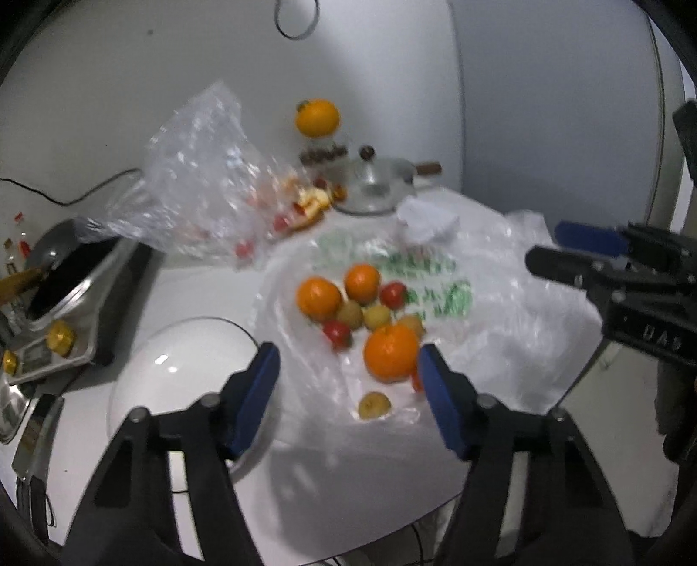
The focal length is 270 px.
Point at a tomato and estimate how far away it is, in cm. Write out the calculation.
Position in the image: (393, 295)
Edge pixels: (382, 287), (405, 301)
Size in pixels = √((405 − 382)² + (301 − 287)²) = 27 px
True size ≈ 2.6 cm
Depth = focal length × true size / size in pixels = 270 × 2.6 / 27 = 26.0 cm
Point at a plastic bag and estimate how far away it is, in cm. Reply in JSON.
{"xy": [209, 197], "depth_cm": 32.8}
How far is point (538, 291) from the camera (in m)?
0.23
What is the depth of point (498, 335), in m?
0.21
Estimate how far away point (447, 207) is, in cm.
43.7
